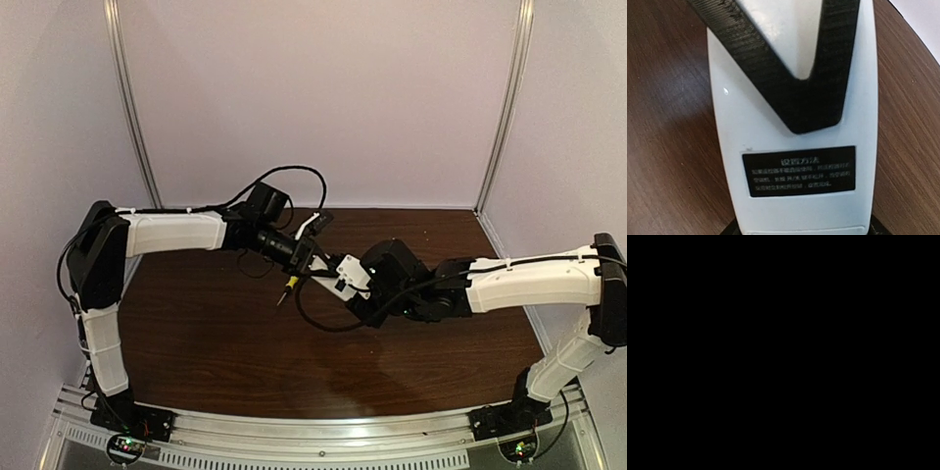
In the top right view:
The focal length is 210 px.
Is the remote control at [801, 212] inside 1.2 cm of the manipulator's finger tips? no
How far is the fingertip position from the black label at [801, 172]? 0.044 m
